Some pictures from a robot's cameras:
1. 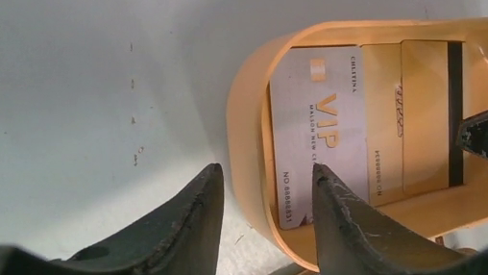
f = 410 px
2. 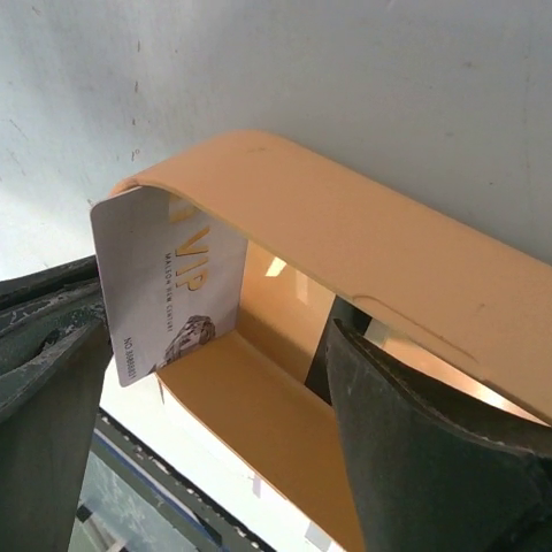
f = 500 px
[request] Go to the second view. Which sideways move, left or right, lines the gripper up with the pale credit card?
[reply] left
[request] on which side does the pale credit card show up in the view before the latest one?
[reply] right
